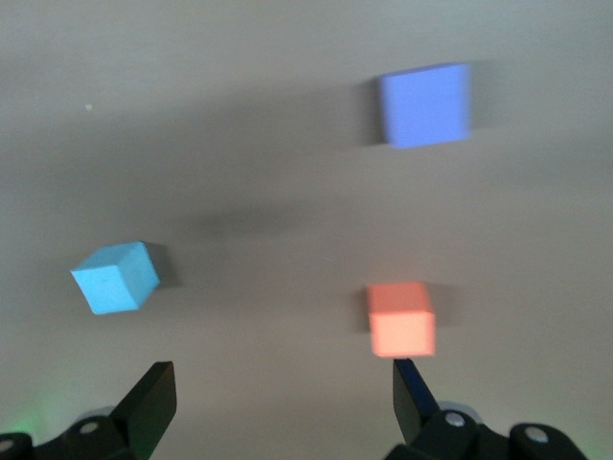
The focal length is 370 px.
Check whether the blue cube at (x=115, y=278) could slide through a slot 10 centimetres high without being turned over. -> yes
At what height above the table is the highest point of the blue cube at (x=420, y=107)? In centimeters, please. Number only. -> 6.2
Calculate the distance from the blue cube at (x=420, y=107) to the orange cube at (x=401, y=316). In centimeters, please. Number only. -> 22.0
